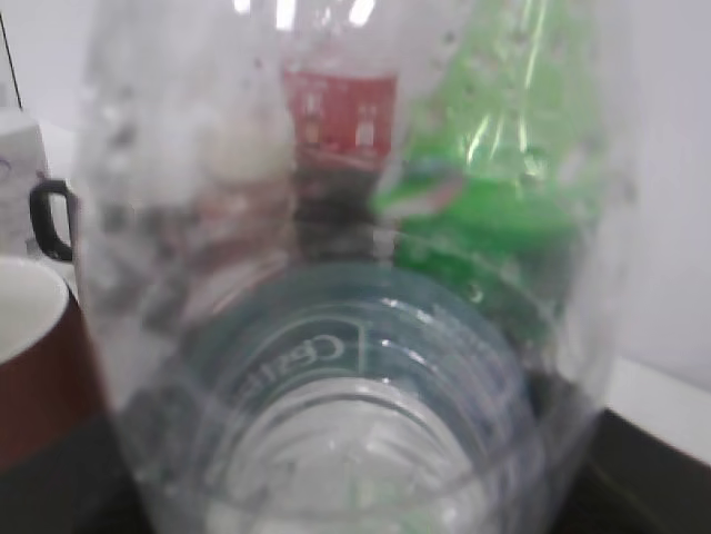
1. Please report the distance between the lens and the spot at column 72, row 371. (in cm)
20 centimeters
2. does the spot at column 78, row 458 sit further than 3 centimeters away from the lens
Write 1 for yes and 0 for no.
1
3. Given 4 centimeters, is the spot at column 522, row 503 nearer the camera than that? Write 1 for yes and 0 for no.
0
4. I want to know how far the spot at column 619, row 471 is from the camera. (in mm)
66 millimeters
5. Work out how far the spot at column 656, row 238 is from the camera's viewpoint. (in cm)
30 centimeters
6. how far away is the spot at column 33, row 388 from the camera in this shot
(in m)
0.19 meters
